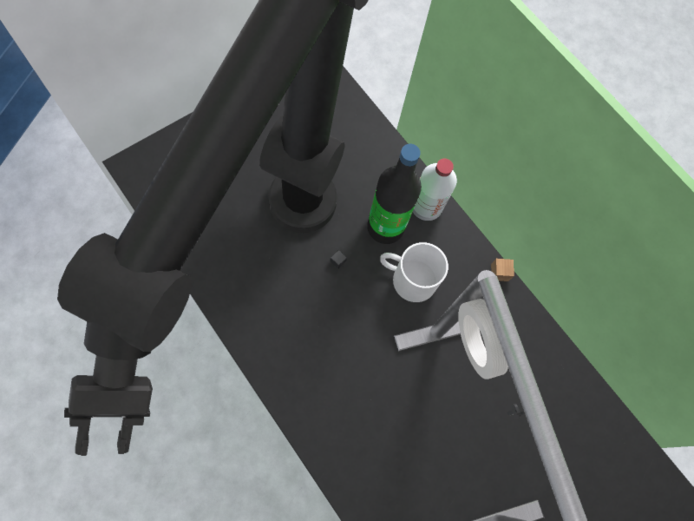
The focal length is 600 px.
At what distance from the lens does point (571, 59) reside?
1.26m

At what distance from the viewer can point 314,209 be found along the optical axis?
1.18 metres

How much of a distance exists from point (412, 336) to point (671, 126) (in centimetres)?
186.4

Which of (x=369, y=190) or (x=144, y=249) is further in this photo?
(x=369, y=190)

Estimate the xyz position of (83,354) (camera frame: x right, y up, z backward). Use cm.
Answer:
(-85.9, -30.7, -196.0)

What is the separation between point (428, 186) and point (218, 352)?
1.14 meters

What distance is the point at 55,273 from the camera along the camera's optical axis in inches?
80.43

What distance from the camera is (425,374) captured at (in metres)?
1.12

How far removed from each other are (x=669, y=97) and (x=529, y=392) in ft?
7.13

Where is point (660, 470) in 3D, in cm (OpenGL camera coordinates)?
(57.0, -38.1, -109.3)

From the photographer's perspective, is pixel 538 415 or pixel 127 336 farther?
pixel 538 415

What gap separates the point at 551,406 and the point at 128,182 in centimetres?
92.8

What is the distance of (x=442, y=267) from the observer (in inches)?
44.05

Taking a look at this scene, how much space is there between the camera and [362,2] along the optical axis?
0.72 m

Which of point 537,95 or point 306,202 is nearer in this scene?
point 306,202

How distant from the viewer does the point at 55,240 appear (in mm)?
2080

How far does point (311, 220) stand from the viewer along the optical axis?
1170mm
